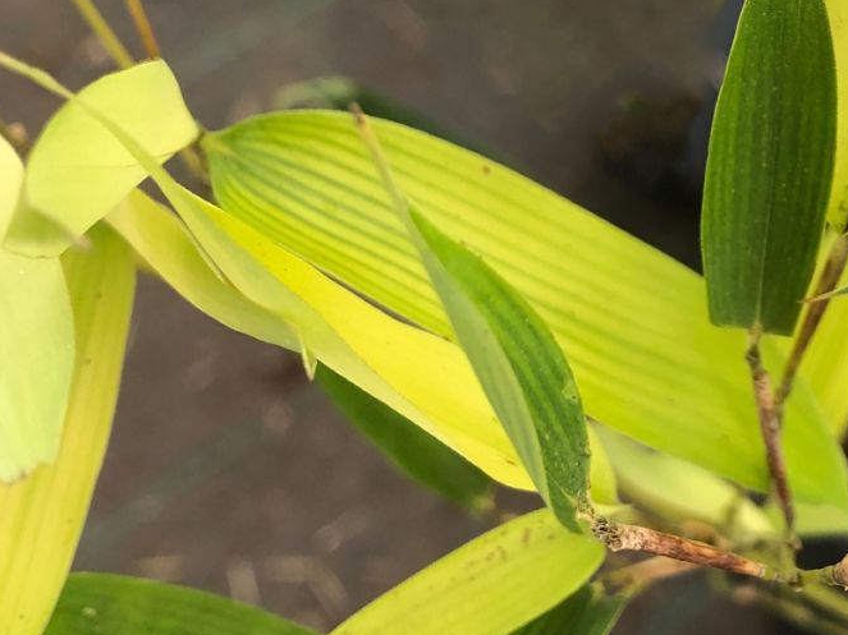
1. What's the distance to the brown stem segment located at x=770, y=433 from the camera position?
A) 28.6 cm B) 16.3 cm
B
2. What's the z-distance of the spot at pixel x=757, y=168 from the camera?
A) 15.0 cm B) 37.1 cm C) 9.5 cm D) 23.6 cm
A
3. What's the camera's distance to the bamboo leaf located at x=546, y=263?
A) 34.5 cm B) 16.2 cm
B
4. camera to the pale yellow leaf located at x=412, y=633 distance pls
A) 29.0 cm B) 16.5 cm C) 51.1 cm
B
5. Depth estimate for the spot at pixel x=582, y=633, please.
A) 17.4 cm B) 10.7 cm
A
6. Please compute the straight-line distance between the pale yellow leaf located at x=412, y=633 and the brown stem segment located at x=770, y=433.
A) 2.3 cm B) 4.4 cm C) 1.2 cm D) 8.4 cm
B
